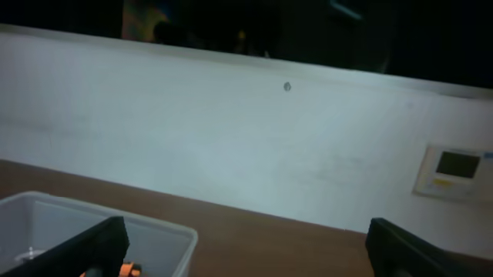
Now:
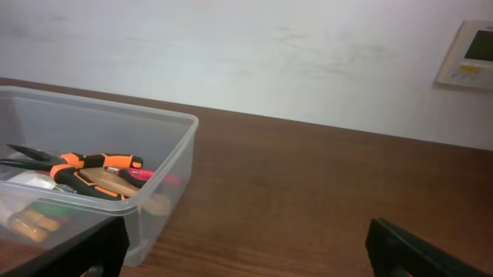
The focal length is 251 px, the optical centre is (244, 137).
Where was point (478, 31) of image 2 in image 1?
[443, 152]
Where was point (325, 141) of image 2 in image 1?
[317, 244]
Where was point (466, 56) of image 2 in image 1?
[437, 171]
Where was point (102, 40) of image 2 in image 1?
[118, 137]
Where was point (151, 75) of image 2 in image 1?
[157, 170]
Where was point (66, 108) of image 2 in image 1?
[80, 215]
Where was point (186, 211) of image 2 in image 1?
out of view
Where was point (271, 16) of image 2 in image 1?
[267, 128]
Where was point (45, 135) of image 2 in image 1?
[54, 236]
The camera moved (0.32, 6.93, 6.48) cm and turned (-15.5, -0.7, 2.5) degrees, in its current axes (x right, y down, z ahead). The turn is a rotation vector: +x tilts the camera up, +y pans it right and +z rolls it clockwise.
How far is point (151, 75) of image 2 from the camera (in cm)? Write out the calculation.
In image 1: (157, 170)
Lens distortion: small
Corrected for the turn = (157, 170) rotated by (15.5, 0.7, -2.5) degrees = (161, 105)
Parallax in y = 105 - 75 = 30 px
Pixels from centre = 105 - 137 = -32 px
Depth = (focal length * move down - pixels from centre * move ahead) / parallax = (251 * 6.93 - (-32) * 6.48) / 30 = (1739.43 - (-207.36)) / 30 = 1946.79 / 30 = 64.9 cm
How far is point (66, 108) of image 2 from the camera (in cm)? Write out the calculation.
In image 1: (80, 215)
Lens distortion: small
Corrected for the turn = (80, 215) rotated by (15.5, 0.7, -2.5) degrees = (94, 151)
Parallax in y = 151 - 108 = 43 px
Pixels from centre = 151 - 137 = 14 px
Depth = (focal length * move down - pixels from centre * move ahead) / parallax = (251 * 6.93 - 14 * 6.48) / 43 = (1739.43 - 90.72) / 43 = 1648.71 / 43 = 38.3 cm
